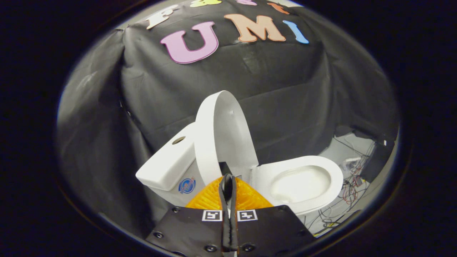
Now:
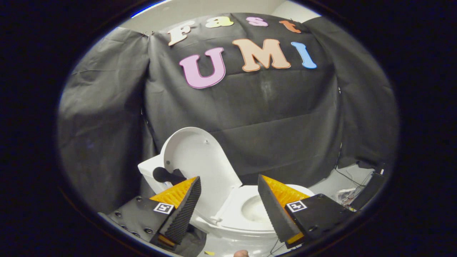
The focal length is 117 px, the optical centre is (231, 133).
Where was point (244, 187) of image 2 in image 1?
[263, 167]
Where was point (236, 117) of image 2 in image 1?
[236, 90]
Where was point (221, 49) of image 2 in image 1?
[211, 23]
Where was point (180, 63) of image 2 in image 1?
[162, 41]
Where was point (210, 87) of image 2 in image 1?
[201, 60]
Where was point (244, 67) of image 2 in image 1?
[240, 38]
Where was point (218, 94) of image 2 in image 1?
[211, 66]
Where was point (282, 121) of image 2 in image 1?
[283, 92]
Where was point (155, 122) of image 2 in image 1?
[139, 112]
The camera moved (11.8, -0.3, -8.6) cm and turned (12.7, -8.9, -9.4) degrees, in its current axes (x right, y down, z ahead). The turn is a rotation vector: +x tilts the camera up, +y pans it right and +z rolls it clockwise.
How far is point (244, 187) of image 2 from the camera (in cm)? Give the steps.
Match in image 1: (263, 167)
Lens distortion: too large to triangulate
Depth by eye: about 48.3 cm
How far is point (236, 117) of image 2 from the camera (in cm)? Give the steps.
Match in image 1: (236, 90)
Lens distortion: too large to triangulate
Depth by eye: about 68.7 cm
